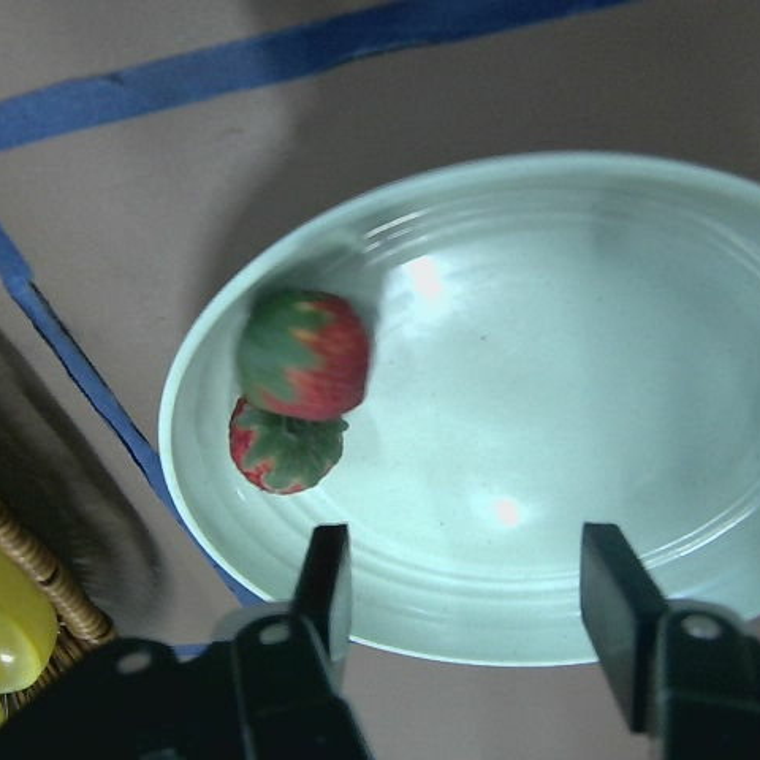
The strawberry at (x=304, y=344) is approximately 31 mm in width.
